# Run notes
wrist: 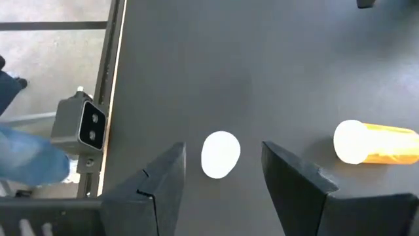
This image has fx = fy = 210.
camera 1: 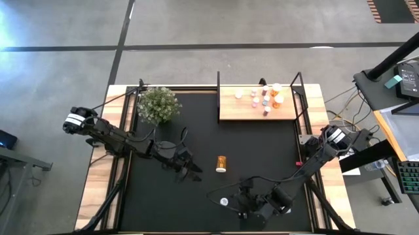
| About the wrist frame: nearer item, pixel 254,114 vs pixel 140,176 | Pixel 140,176 |
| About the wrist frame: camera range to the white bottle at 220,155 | 7.2 inches |
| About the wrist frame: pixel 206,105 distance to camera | 10.3 inches |
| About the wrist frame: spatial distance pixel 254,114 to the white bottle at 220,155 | 3.8 inches |
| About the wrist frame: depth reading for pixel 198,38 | 12.0 inches |
